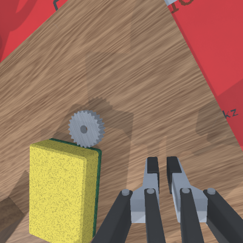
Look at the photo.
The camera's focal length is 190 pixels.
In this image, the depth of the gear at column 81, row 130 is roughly 21cm.
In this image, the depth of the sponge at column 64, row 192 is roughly 21cm.
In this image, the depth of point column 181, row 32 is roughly 17cm.
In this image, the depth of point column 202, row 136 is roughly 17cm.
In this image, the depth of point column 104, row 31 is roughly 19cm.
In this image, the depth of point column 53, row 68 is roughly 23cm.
